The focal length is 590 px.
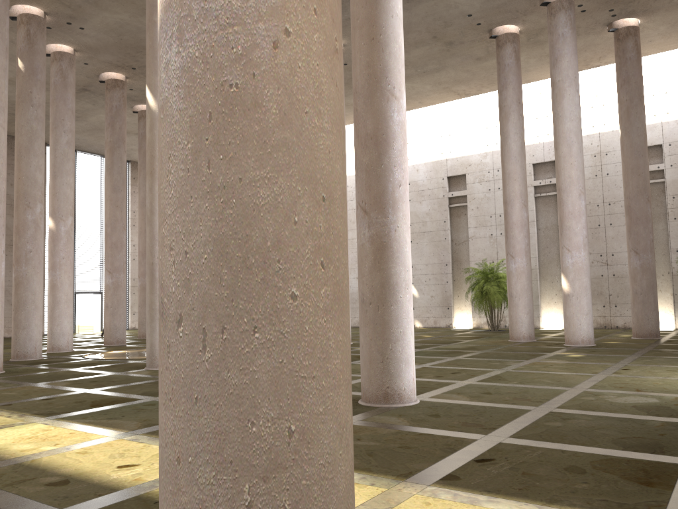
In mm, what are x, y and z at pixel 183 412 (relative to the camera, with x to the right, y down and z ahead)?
(-570, 580, 2155)

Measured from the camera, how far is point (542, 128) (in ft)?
85.9

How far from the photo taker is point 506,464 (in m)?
5.21

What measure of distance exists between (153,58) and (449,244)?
1790 cm

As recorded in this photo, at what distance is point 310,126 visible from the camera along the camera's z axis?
226cm

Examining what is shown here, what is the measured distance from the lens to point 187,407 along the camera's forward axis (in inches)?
84.4

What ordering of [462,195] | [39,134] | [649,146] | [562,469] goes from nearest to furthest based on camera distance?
[562,469], [39,134], [649,146], [462,195]

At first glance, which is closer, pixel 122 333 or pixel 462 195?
pixel 122 333

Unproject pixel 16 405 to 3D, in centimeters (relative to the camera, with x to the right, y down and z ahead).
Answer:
(-500, 234, 910)

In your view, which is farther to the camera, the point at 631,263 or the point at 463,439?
the point at 631,263

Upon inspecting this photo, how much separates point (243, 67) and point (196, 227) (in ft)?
2.03

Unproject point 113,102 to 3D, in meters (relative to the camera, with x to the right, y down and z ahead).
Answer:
(-8.74, -5.89, 22.76)

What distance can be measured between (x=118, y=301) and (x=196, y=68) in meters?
21.6

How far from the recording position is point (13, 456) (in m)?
5.94

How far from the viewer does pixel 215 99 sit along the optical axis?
2.18 m

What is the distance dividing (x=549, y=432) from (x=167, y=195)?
18.1 ft

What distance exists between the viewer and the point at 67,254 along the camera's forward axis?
1987cm

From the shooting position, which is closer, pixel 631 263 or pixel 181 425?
pixel 181 425

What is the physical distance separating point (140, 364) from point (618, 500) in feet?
42.1

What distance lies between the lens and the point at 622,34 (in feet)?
64.2

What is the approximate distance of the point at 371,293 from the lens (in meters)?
8.37

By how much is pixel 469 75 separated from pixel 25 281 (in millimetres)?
17966

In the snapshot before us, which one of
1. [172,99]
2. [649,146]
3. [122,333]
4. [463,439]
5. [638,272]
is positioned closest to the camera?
[172,99]
